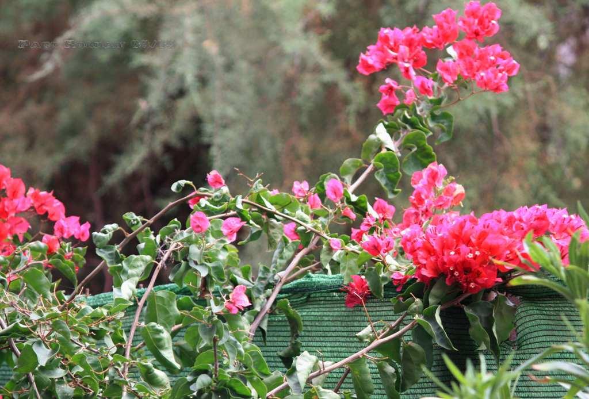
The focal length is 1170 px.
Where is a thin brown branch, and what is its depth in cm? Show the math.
Pixel: (129, 238)
Endpoints: (61, 306), (197, 191)
Apparent size = √((197 - 61)² + (306 - 191)²) = 178 px
Actual size ≈ 29.0 cm
Depth = focal length × actual size / apparent size = 1170 × 29.0 / 178 = 190.6 cm
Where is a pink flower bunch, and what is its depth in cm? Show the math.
Pixel: (431, 194)
Endpoints: (402, 226), (447, 171)
Apparent size = √((447 - 402)² + (226 - 171)²) = 71 px
Actual size ≈ 11.5 cm
Depth = focal length × actual size / apparent size = 1170 × 11.5 / 71 = 189.5 cm
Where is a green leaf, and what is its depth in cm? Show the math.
Pixel: (293, 330)
Endpoints: (287, 299), (290, 365)
Apparent size = √((290 - 287)² + (365 - 299)²) = 66 px
Actual size ≈ 10.7 cm
Depth = focal length × actual size / apparent size = 1170 × 10.7 / 66 = 189.7 cm
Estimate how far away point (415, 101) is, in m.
2.059
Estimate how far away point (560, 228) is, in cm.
170.0
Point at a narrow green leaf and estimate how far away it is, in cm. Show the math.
Pixel: (160, 346)
Endpoints: (147, 323), (176, 372)
Apparent size = √((176 - 147)² + (372 - 323)²) = 57 px
Actual size ≈ 8.1 cm
Depth = focal length × actual size / apparent size = 1170 × 8.1 / 57 = 166.3 cm
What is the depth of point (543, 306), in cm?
180.9
